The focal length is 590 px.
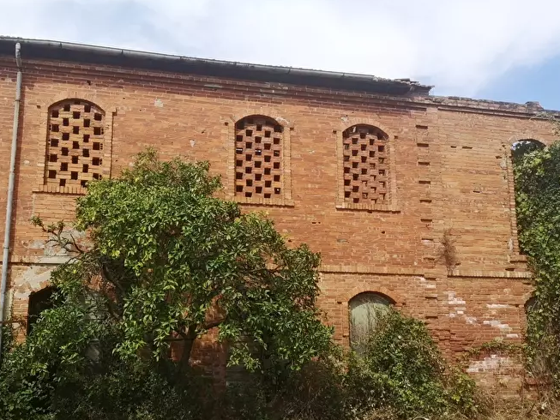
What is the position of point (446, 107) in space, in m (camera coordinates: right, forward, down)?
(3.51, 12.94, -2.17)

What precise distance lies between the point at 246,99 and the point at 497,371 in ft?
23.9

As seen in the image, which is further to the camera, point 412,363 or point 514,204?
point 514,204

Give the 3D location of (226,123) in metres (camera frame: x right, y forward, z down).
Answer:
(-1.04, 11.58, -1.69)

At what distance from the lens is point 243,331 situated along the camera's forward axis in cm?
889

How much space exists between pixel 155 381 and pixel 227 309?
6.37ft

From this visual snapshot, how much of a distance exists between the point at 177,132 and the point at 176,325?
13.8 feet

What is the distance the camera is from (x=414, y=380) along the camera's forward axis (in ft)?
34.9

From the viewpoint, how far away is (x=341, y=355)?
1035cm

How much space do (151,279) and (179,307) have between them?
0.68m

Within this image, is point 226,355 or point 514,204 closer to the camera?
point 226,355

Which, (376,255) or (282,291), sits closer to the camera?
(282,291)

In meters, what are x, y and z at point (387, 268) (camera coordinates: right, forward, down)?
(2.09, 11.73, 1.15)

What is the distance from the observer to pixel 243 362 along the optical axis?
8549mm

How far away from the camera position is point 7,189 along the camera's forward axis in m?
10.2

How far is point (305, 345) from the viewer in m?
8.90

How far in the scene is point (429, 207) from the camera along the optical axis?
12.3m

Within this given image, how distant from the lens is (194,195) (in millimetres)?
9057

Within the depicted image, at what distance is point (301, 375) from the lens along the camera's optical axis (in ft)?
34.0

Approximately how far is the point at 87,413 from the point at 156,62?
642 centimetres

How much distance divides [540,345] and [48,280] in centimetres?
950
